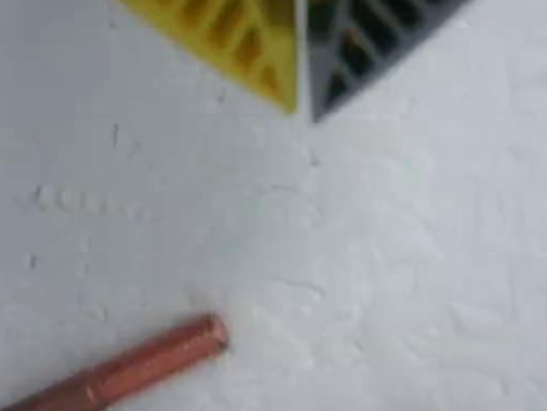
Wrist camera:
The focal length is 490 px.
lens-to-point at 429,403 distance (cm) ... 17.8
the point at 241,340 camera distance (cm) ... 19.3
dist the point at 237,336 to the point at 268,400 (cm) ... 2.7
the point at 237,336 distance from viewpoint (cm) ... 19.3
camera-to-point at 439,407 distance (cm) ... 17.8
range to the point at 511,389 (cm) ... 17.6
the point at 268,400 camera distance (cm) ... 18.6
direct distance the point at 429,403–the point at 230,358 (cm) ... 7.7
